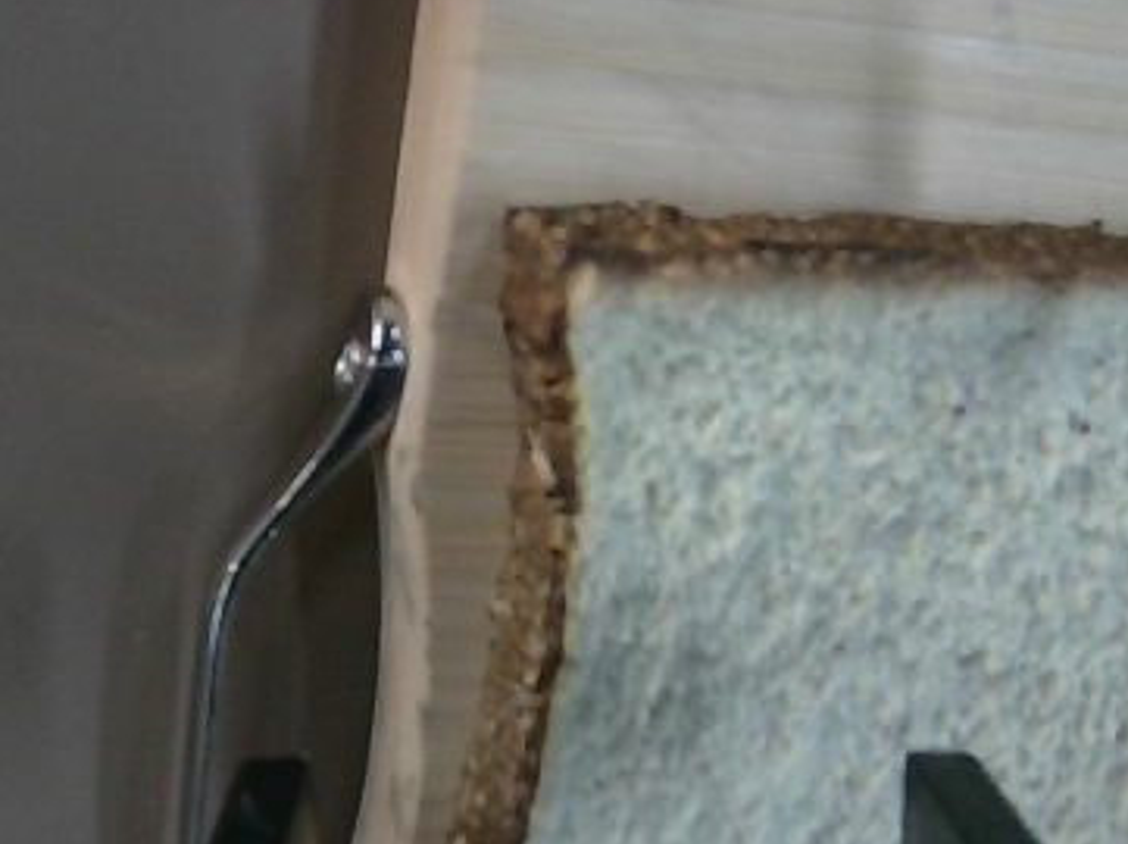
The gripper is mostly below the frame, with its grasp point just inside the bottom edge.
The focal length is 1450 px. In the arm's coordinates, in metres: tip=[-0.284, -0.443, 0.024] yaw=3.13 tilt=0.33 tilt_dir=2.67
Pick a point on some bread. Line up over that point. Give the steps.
Bread: pixel (876, 489)
Spot straight below the gripper: (603, 823)
Offset right in the picture: about 0.032 m
Offset up in the picture: about 0.035 m
Picture right, in the arm's axes = (cos(yaw), sin(yaw)) = (cos(3.13), sin(3.13)) = (-1.000, 0.012)
Picture up, in the arm's axes = (-sin(yaw), cos(yaw)) = (-0.012, -1.000)
Move = offset right * picture right + offset up * picture up = 0.032 * (-1.000, 0.012) + 0.035 * (-0.012, -1.000) = (-0.032, -0.035) m
New position = tip + move = (-0.284, -0.443) + (-0.032, -0.035) = (-0.316, -0.478) m
Length of the move = sqrt((-0.032)^2 + (-0.035)^2) = 0.047 m
Lined up already (within 0.02 m)? 0.047 >= 0.02, so no
